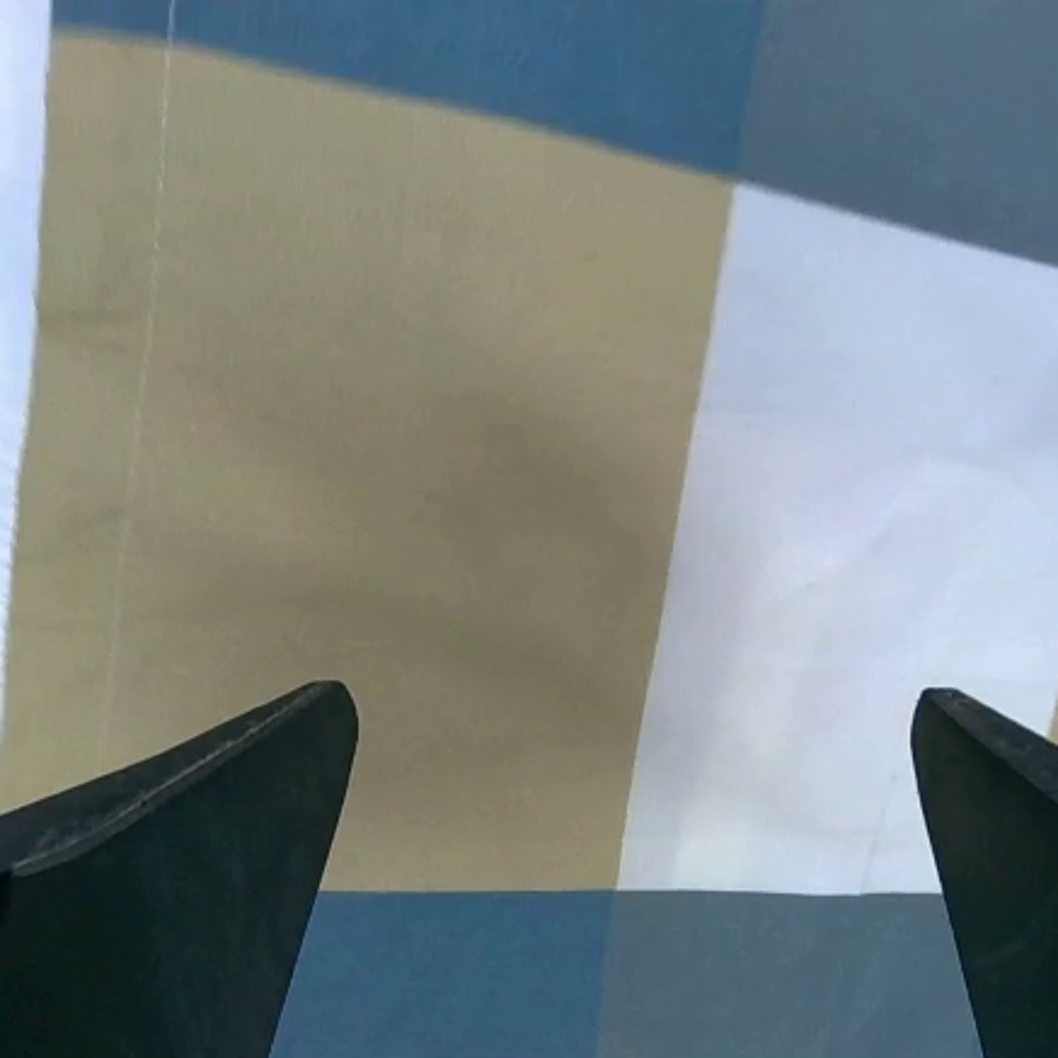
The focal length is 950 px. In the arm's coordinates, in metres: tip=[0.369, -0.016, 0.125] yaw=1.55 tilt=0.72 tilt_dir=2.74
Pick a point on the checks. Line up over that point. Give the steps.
Checks: pixel (391, 485)
Spot straight below the gripper: (523, 577)
Offset right in the picture: about -0.032 m
Offset up in the picture: about 0.025 m
Picture right, in the arm's axes = (cos(yaw), sin(yaw)) = (cos(1.55), sin(1.55)) = (0.021, 1.000)
Picture up, in the arm's axes = (-sin(yaw), cos(yaw)) = (-1.000, 0.021)
Move = offset right * picture right + offset up * picture up = -0.032 * (0.021, 1.000) + 0.025 * (-1.000, 0.021) = (-0.026, -0.031) m
Goal = tip + move = (0.369, -0.016) + (-0.026, -0.031) = (0.343, -0.047) m
Distance to move = sqrt((-0.026)^2 + (-0.031)^2) = 0.040 m
Lined up already (within 0.02 m)? 0.040 >= 0.02, so no
